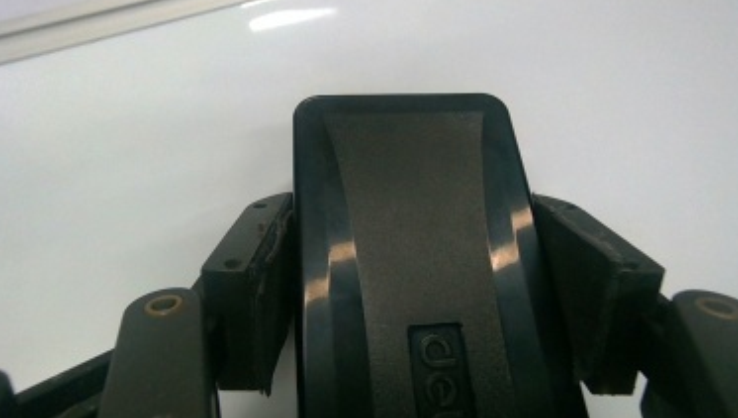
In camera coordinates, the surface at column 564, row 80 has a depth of 0.146 m.
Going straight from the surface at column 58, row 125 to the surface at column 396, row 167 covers 0.107 m.
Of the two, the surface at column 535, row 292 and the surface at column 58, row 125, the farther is the surface at column 58, row 125.
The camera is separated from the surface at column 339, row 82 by 0.139 m.
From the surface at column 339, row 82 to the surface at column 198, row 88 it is 0.044 m.
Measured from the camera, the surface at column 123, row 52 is 0.138 m away.
